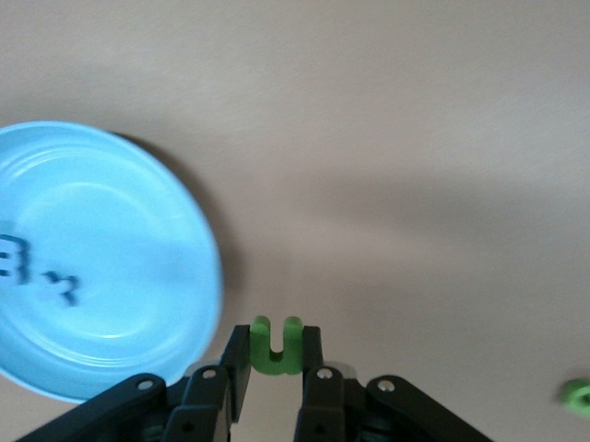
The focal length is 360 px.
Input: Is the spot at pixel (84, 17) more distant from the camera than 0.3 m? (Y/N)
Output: N
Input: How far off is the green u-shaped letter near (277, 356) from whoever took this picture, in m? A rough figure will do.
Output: Estimated at 0.15 m.
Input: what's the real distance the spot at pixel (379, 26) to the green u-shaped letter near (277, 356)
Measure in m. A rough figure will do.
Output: approx 0.20 m
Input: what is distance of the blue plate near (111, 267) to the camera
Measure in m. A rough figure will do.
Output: Roughly 0.26 m from the viewpoint.
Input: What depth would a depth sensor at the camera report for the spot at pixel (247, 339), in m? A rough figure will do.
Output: It's 0.15 m away.
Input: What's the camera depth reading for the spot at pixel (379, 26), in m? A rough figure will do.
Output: Roughly 0.21 m.
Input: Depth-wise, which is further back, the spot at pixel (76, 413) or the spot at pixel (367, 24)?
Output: It would be the spot at pixel (367, 24).
